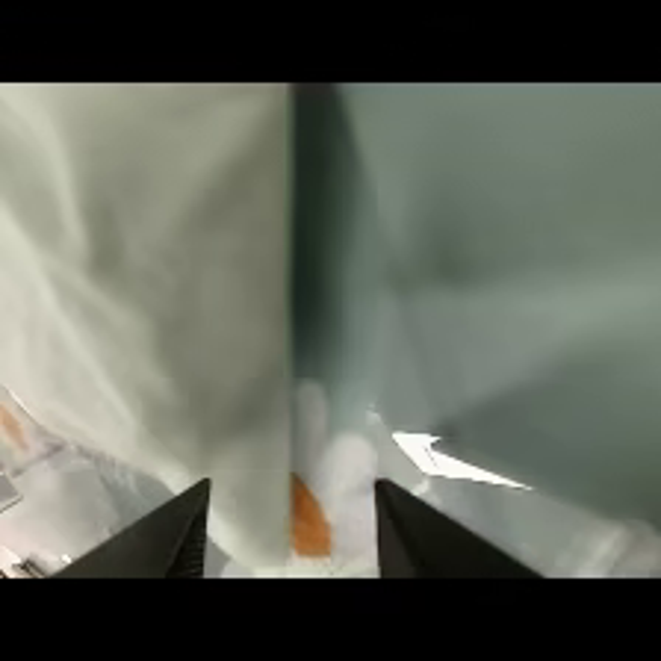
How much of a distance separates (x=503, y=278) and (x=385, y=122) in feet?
0.13

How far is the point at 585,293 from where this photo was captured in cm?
11.8

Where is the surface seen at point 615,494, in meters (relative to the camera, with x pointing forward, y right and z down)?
(0.133, 0.064, 0.025)

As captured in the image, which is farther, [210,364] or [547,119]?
[210,364]

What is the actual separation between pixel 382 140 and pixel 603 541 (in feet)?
0.31

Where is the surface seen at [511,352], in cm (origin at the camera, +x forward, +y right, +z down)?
(13.6, 4.5, -0.3)

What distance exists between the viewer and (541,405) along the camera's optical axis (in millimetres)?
137

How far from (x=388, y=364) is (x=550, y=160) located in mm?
66

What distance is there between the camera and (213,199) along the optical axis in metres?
0.17

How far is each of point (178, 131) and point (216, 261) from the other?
34 mm

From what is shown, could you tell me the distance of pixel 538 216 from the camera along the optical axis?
4.68 inches

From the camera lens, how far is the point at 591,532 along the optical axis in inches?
5.57

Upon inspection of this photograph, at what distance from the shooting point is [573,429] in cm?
13.3

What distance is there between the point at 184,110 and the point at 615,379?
11.0 centimetres

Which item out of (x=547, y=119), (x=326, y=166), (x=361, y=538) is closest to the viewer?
(x=547, y=119)

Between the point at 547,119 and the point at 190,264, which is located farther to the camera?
the point at 190,264

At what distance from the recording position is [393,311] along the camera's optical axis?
157 mm

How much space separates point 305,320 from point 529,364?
68 millimetres

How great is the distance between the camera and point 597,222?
0.366 feet

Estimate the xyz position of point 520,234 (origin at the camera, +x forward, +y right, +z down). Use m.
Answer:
(0.123, 0.042, -0.024)

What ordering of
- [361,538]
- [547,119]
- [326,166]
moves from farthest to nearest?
1. [361,538]
2. [326,166]
3. [547,119]

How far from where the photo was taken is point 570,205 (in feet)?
0.37
